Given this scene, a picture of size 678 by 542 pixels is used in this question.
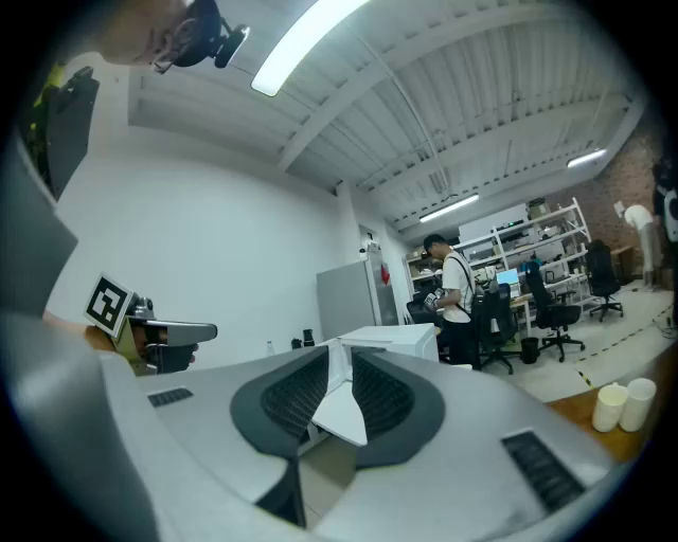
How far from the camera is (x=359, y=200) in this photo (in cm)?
229.0

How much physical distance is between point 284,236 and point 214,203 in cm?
66.3

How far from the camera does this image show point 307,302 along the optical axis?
144.3cm

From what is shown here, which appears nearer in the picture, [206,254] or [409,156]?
[206,254]

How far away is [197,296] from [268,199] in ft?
3.485

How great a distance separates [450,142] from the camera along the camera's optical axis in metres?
1.546

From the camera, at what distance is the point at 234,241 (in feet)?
3.561

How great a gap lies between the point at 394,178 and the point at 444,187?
1.204 m

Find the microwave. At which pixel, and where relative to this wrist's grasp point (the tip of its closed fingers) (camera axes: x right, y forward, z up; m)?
(390, 339), offset (0.222, 0.527, -0.243)

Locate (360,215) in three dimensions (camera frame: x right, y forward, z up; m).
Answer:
(0.292, 2.171, 0.772)

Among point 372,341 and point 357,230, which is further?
point 357,230

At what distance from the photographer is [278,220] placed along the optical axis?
143.3cm

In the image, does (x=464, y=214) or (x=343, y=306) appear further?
(x=464, y=214)

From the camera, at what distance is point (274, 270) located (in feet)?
4.227

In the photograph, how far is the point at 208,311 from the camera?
841 mm

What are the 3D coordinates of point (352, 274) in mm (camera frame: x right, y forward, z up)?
(97, 1256, -37)

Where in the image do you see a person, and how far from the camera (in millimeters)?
(457, 290), 1106 millimeters

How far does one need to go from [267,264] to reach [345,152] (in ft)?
5.433

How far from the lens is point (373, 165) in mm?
2002
